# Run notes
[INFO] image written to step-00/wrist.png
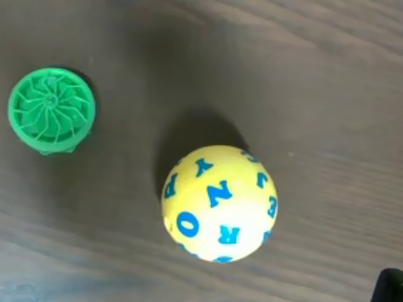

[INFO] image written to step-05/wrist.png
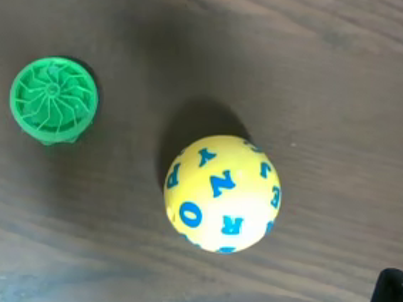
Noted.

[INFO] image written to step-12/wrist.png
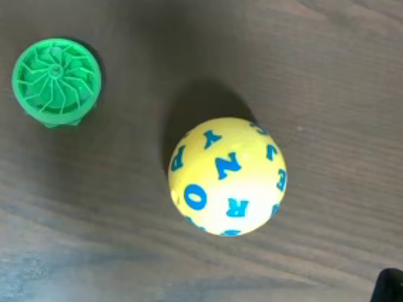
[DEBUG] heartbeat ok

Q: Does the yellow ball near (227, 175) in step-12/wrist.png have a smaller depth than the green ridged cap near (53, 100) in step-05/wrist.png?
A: yes
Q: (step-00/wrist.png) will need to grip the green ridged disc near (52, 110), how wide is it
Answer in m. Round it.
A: 0.05m
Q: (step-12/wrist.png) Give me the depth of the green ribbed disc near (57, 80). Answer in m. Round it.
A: 0.27m
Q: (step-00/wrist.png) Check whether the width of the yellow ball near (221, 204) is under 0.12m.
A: yes
